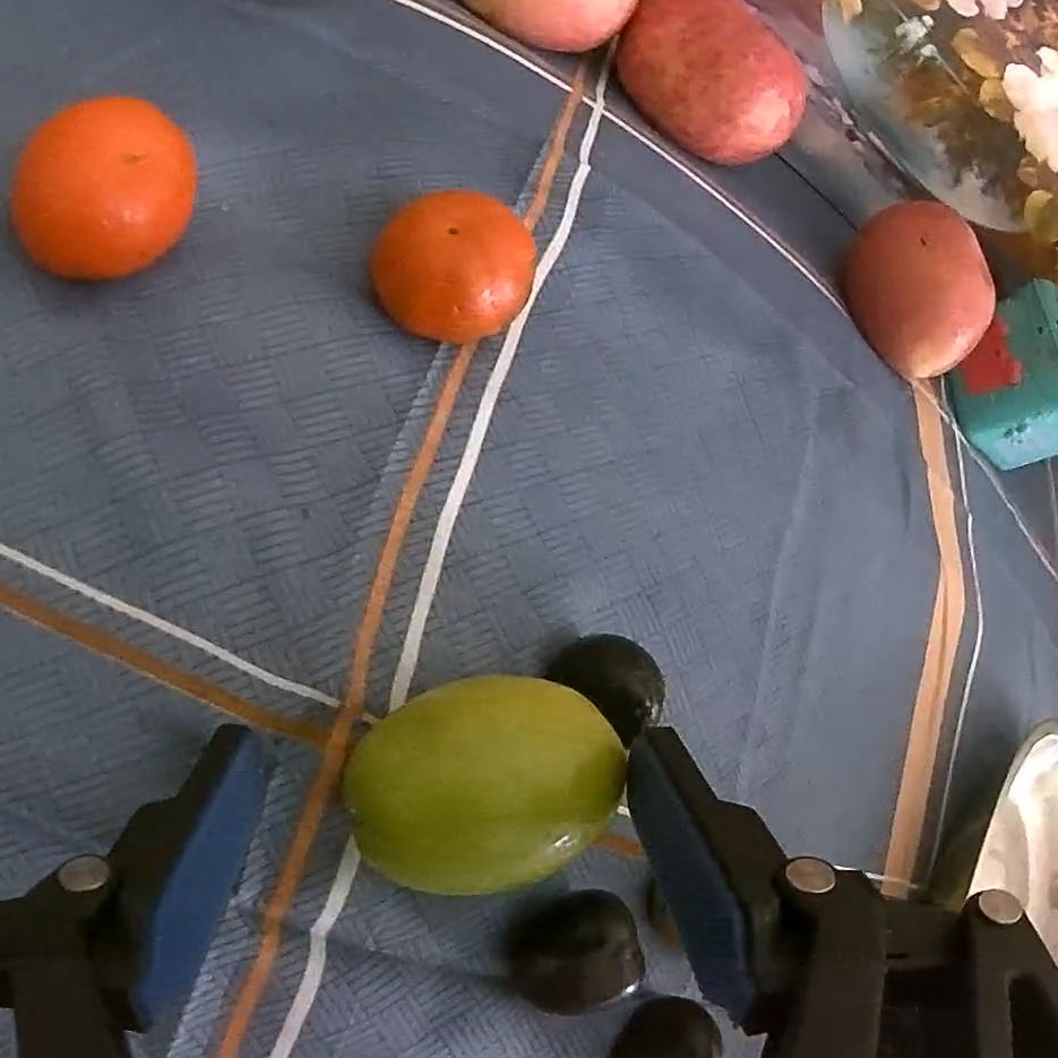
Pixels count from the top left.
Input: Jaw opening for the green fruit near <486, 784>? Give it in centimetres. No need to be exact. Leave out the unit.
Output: 5
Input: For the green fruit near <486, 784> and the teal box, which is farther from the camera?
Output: teal box
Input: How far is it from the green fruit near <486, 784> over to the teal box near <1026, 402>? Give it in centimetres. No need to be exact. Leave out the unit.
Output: 35
